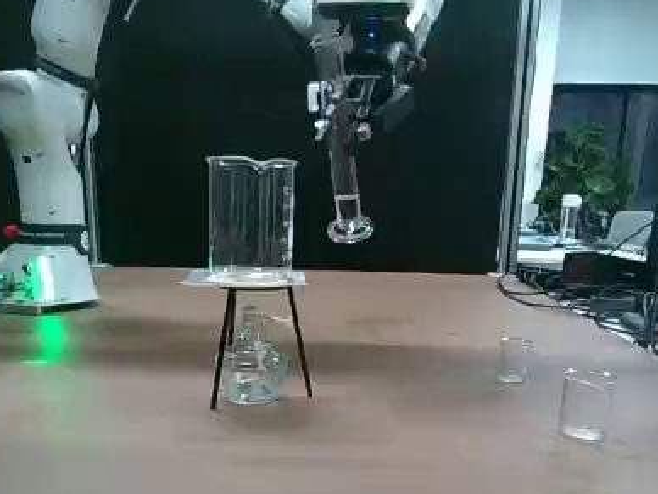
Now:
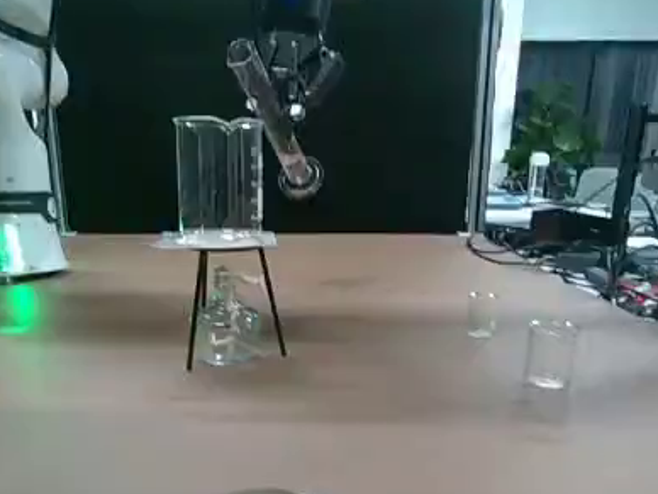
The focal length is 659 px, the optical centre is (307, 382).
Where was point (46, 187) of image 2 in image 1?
[81, 220]
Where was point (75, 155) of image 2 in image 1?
[110, 189]
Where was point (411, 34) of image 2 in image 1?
[445, 77]
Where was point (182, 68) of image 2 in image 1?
[218, 107]
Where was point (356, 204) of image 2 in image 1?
[387, 242]
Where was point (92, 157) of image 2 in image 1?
[127, 191]
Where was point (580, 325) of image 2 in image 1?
[618, 374]
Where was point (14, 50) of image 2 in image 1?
[62, 89]
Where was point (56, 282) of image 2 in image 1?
[85, 313]
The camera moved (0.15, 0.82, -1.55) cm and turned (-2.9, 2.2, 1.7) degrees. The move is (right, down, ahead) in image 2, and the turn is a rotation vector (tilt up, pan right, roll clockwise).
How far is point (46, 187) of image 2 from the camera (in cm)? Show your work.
In image 1: (81, 220)
Lens distortion: small
Corrected for the turn = (81, 220) rotated by (2.9, -2.2, -1.7) degrees = (44, 189)
Parallax in x = 44 - 46 = -2 px, too small to triangulate
Depth: about 117.4 cm
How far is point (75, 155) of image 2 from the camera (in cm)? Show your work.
In image 1: (110, 189)
Lens distortion: small
Corrected for the turn = (110, 189) rotated by (2.9, -2.2, -1.7) degrees = (72, 156)
Parallax in x = 72 - 75 = -3 px, too small to triangulate
Depth: about 176.2 cm
